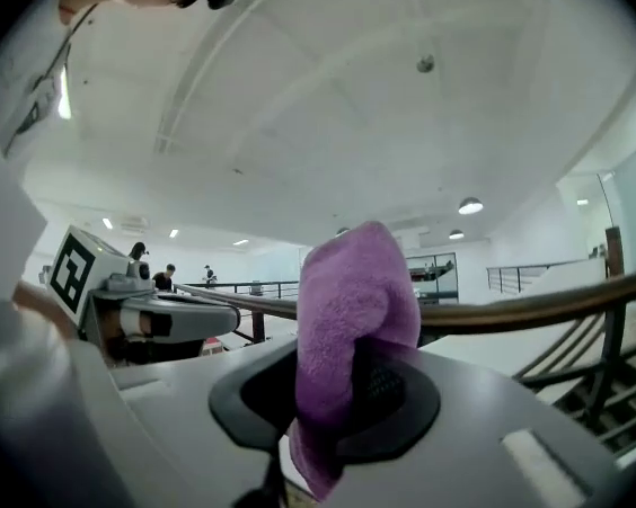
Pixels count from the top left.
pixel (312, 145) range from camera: 2.92 m
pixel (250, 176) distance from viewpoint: 3.65 m
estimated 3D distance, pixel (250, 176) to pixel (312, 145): 1.66 m
